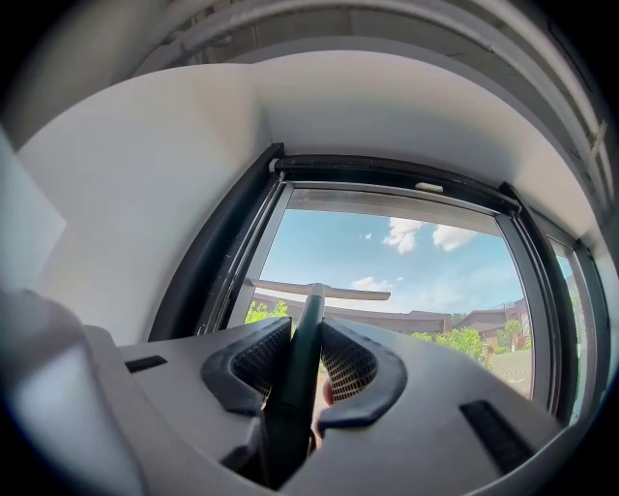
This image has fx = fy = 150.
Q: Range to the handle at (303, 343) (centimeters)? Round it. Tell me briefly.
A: The camera is separated from the handle at (303, 343) by 9cm.
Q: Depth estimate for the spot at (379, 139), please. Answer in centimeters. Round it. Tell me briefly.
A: The spot at (379, 139) has a depth from the camera of 36cm.
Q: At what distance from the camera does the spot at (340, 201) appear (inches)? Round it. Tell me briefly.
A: The range from the camera to the spot at (340, 201) is 17in.
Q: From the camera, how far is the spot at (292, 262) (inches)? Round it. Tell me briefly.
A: The depth of the spot at (292, 262) is 13in.
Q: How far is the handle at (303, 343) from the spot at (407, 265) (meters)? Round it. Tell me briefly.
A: The vector from the handle at (303, 343) to the spot at (407, 265) has a length of 0.32m.
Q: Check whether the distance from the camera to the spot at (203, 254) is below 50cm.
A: yes
